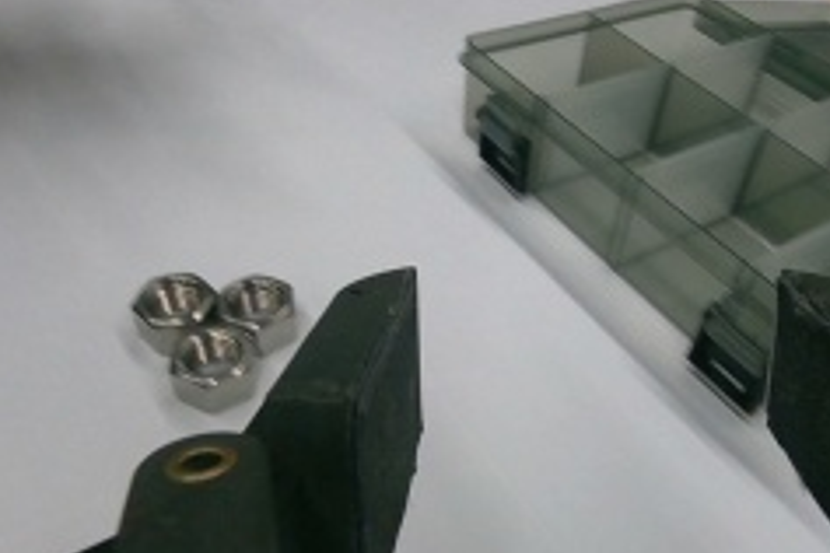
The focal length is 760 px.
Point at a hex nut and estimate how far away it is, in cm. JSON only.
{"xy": [173, 306], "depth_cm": 22.0}
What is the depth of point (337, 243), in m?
0.26
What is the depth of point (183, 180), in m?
0.28
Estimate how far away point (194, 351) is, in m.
0.20
